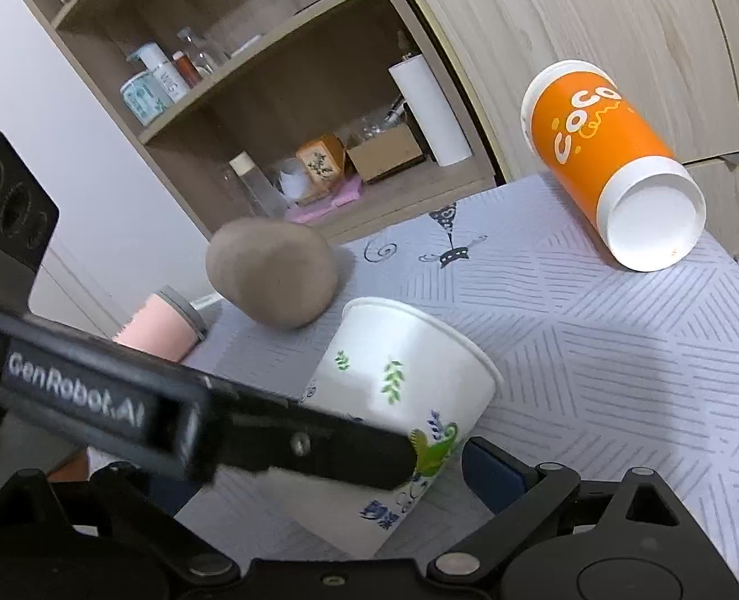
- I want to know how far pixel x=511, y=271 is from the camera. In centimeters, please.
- 23.5 centimeters.
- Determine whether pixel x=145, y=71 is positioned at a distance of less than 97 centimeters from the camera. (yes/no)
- Yes.
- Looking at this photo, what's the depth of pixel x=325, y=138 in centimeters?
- 78.2 centimeters.
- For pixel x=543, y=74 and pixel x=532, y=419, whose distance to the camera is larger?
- Pixel x=543, y=74.
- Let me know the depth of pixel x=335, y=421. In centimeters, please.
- 10.6 centimeters.
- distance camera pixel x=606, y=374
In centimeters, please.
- 15.4 centimeters.
